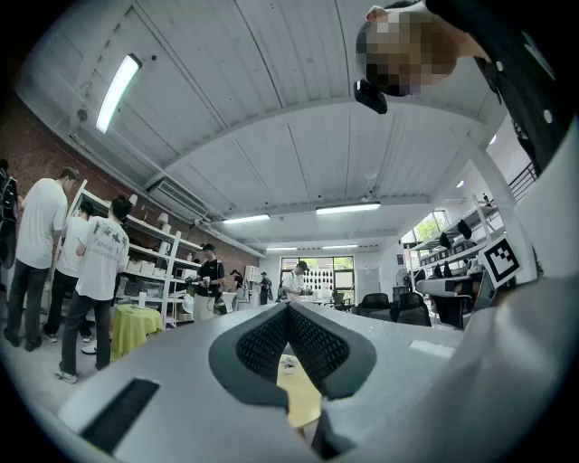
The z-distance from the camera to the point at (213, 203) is 3.23 m.
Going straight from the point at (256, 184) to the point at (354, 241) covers 4.34 m.
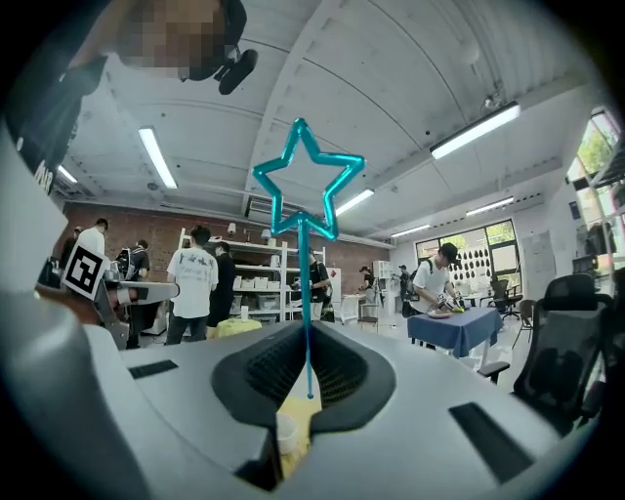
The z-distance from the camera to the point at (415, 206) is 3.24 m.
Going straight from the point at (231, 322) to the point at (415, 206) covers 4.43 m.
